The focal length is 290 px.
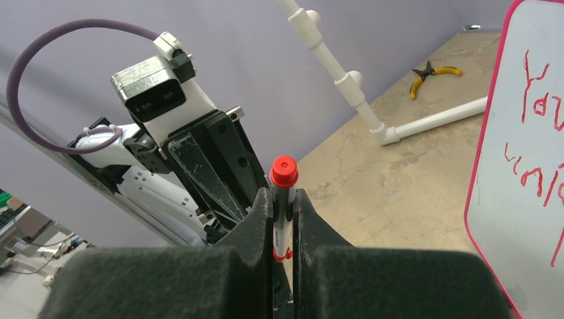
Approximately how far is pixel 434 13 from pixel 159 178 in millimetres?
816

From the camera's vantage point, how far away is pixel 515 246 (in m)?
0.279

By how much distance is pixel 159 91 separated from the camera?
0.214 m

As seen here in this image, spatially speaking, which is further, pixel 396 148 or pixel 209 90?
pixel 209 90

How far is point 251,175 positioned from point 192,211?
0.336 m

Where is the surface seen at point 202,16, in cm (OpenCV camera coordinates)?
(-20.1, -34.7, 67.7)

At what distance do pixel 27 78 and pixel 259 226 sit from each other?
2.696ft

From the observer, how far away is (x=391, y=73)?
0.822 m

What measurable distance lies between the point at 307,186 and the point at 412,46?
0.494 m

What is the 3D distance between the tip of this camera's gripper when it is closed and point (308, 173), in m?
0.619

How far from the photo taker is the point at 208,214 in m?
0.290

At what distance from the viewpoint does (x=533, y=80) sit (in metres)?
0.227

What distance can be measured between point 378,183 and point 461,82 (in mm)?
304

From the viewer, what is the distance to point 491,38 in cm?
67.5

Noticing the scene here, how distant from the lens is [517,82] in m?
0.247

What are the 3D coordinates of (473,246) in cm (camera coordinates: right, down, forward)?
(24.6, 11.1, 37.8)

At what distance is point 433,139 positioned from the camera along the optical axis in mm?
563

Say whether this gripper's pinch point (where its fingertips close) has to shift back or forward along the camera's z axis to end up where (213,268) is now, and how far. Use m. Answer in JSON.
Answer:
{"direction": "back", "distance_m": 0.112}

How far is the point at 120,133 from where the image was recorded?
16.72 inches

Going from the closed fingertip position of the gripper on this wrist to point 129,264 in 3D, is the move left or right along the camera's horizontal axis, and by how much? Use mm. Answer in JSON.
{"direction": "left", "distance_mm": 16}

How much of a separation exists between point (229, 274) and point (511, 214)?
33.0cm

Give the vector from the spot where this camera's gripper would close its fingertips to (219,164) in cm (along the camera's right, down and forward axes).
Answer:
(-5.6, -2.5, 9.8)

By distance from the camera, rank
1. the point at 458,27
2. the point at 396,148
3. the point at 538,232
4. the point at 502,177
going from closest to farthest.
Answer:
1. the point at 538,232
2. the point at 502,177
3. the point at 396,148
4. the point at 458,27

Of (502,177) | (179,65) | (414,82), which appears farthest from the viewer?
(414,82)

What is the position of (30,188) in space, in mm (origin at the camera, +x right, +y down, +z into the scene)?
(-700, 68, 776)

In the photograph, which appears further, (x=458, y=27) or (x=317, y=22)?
(x=458, y=27)

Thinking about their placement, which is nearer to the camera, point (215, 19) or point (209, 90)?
point (215, 19)
